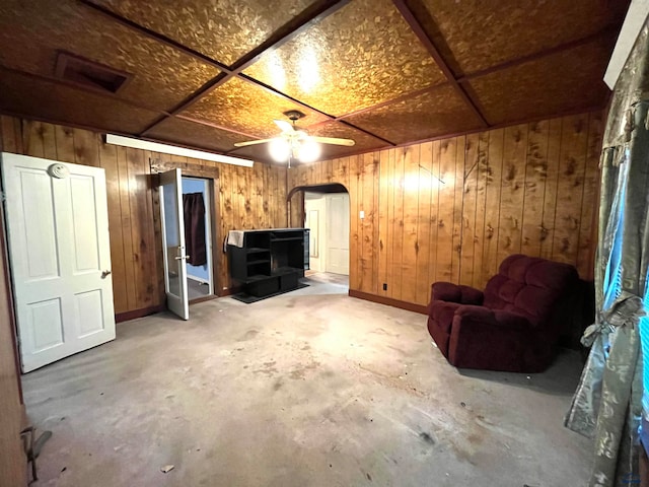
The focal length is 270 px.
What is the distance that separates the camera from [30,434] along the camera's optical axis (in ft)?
4.98

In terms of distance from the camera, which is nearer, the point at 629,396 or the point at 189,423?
the point at 629,396

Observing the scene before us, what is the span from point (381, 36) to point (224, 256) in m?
4.02

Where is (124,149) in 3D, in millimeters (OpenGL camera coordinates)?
(-2614, 1224, -3477)

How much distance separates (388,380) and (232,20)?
2724mm

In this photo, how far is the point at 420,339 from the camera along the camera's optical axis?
301 centimetres

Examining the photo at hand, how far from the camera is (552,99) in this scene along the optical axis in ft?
7.99

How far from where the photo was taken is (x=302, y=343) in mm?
2924

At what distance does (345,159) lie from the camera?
4.58 m

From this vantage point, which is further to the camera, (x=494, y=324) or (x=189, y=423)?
(x=494, y=324)

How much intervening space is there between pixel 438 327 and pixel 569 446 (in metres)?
1.17

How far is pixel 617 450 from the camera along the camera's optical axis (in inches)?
46.3

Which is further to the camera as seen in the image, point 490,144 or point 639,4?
point 490,144

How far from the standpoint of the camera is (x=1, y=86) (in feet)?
7.18

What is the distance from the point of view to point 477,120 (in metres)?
2.92

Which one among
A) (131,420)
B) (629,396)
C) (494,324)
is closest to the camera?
(629,396)

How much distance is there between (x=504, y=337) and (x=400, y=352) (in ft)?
3.08

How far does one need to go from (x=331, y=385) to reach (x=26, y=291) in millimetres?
2830

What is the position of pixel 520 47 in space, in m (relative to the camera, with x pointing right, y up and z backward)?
(1.23, 1.23, -1.67)

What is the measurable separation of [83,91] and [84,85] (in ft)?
0.47

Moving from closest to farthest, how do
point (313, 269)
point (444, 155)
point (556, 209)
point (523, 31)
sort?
1. point (523, 31)
2. point (556, 209)
3. point (444, 155)
4. point (313, 269)

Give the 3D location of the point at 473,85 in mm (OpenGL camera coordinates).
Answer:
(1209, 1284, -2168)

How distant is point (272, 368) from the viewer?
8.00 ft
